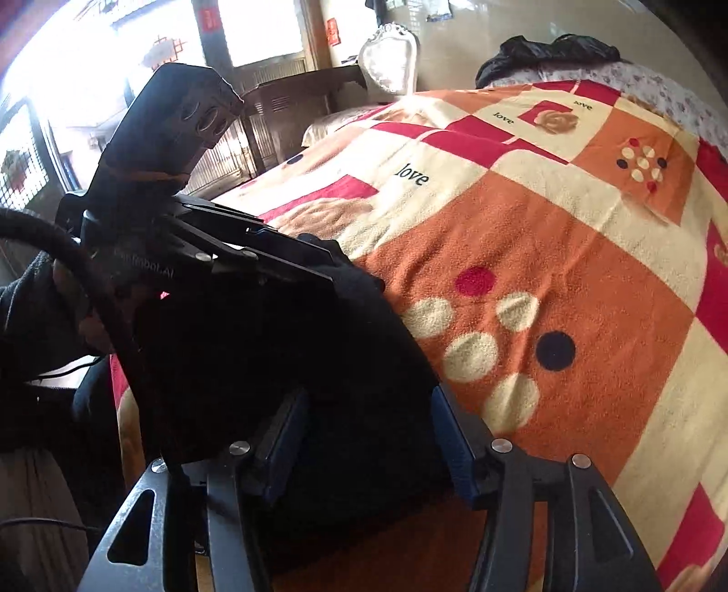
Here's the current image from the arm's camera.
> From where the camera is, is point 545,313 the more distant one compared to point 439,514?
Yes.
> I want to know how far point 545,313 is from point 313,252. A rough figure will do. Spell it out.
One hundred sixty-three millimetres.
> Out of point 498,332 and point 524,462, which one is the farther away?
Point 498,332.
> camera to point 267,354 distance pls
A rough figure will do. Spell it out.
One hundred forty-three millimetres.
